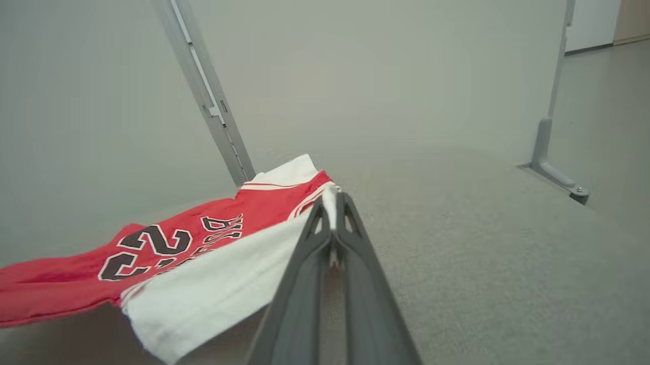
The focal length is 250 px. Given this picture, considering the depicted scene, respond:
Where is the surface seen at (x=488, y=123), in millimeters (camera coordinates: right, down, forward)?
(523, -186, 791)

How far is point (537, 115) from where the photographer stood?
794mm

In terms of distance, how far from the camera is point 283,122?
28.87 inches

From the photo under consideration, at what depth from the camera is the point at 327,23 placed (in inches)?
24.66

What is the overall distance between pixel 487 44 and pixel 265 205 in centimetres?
74.8

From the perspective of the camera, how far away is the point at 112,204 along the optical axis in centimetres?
78.7

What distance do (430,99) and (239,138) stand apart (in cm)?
57.9

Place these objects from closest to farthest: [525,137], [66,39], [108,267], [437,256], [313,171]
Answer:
[437,256] < [108,267] < [313,171] < [66,39] < [525,137]

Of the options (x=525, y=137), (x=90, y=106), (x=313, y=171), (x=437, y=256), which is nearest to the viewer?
(x=437, y=256)

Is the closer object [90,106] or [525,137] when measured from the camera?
[90,106]

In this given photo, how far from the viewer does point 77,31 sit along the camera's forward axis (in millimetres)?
570

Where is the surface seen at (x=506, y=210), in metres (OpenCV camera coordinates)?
(0.217, 0.034, 0.297)

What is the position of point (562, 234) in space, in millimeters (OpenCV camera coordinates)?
(246, 55, 251)

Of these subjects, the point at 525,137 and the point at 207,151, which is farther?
the point at 525,137

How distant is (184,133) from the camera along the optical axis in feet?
2.337

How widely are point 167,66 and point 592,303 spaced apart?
2.808ft

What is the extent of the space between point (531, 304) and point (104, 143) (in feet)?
3.165

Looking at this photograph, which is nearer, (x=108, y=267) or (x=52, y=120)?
(x=108, y=267)

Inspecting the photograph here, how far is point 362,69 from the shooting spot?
0.685 metres

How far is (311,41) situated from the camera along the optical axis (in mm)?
643

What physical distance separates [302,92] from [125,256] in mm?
556

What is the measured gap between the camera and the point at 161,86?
650 mm

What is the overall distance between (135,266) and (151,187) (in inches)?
22.92
